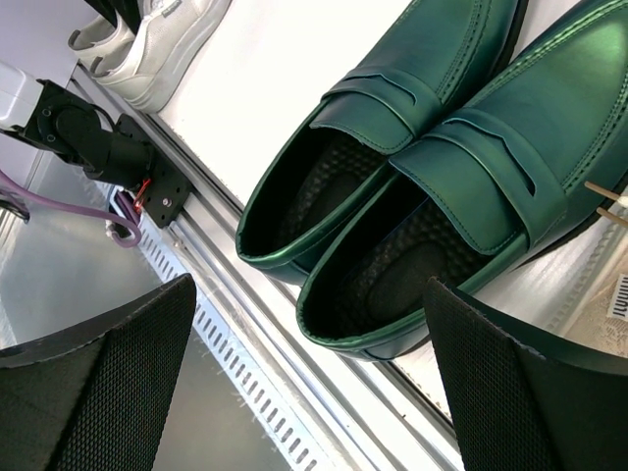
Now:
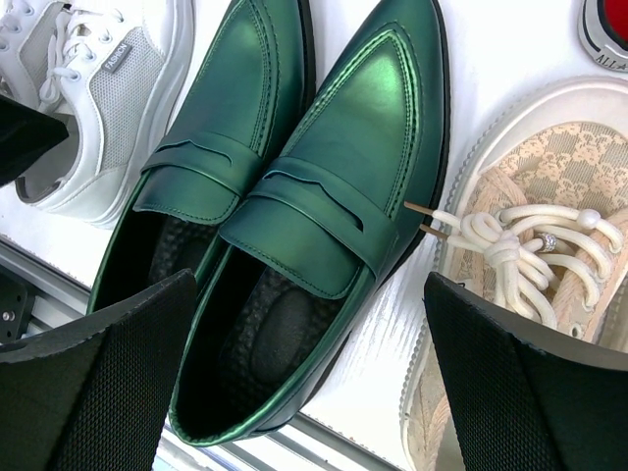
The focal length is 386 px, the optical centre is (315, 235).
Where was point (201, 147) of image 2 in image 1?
[391, 82]
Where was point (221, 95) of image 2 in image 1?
[419, 39]
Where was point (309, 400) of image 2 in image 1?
[407, 353]
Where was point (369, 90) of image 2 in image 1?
[583, 58]
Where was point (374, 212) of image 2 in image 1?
[550, 181]
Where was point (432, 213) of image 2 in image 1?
[617, 197]
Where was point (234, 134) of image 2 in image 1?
[424, 77]
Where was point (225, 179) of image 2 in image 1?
[406, 115]
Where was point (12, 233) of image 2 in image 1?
[185, 135]
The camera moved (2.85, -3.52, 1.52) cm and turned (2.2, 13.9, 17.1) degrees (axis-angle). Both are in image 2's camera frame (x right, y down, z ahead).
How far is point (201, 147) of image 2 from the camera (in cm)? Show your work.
In image 1: (391, 82)
Lens distortion: small
Without the rotation = (391, 82) rotated by (-2.2, -13.9, -17.1) degrees = (252, 98)
Shift in x = 252 − 201 = 51 px
Pixels from centre = 252 − 315 = -63 px
Depth = (focal length × move right − pixels from centre × move ahead) / shift = (386 × 2.85 − (-63) × 1.52) / 51 = (1100.1 − (-95.76)) / 51 = 1195.86 / 51 = 23.4 cm
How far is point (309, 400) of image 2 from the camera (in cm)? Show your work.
In image 1: (407, 353)
Lens distortion: small
Without the rotation = (407, 353) rotated by (-2.2, -13.9, -17.1) degrees = (345, 347)
Shift in y = 347 − 400 = -53 px
Pixels from centre = 347 − 235 = 112 px
Depth = (focal length × move down − pixels from centre × move ahead) / shift = (386 × (-3.52) − 112 × 1.52) / (-53) = (-1358.72 − 170.24) / (-53) = -1528.96 / (-53) = 28.8 cm
